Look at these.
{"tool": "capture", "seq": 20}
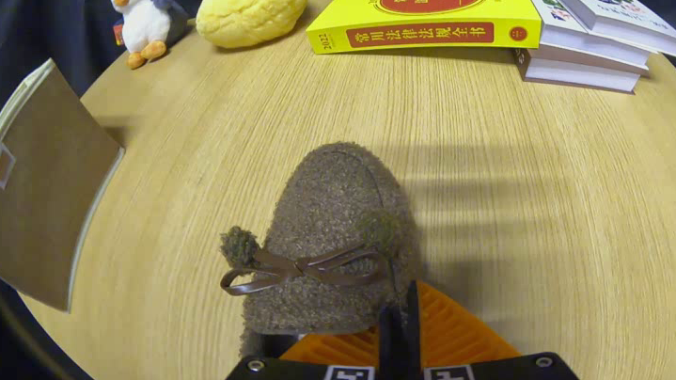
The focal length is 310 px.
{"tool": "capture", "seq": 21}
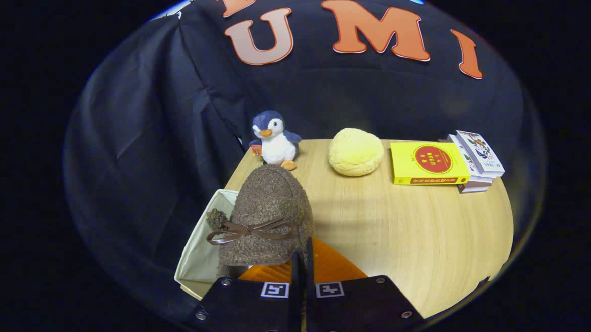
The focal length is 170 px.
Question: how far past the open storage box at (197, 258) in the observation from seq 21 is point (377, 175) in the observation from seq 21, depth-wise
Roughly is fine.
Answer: The difference in camera distance, point (377, 175) in the observation from seq 21 minus the open storage box at (197, 258) in the observation from seq 21, is 8 inches.

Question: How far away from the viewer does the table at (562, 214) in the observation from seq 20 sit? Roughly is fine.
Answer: The table at (562, 214) in the observation from seq 20 is at a depth of 7 inches.

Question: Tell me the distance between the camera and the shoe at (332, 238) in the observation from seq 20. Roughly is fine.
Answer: In camera coordinates, the shoe at (332, 238) in the observation from seq 20 has a depth of 6 inches.

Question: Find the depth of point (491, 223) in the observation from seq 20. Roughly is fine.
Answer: Point (491, 223) in the observation from seq 20 is at a depth of 7 inches.

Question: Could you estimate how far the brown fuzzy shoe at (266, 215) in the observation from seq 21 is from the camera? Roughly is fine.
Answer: From the lens, the brown fuzzy shoe at (266, 215) in the observation from seq 21 is about 5 inches away.

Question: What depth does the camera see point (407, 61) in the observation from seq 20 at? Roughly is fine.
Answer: The distance from the camera to point (407, 61) in the observation from seq 20 is 11 inches.

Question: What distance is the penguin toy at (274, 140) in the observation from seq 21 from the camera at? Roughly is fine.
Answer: From the lens, the penguin toy at (274, 140) in the observation from seq 21 is about 21 inches away.

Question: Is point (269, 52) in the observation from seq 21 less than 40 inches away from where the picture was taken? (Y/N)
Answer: Y

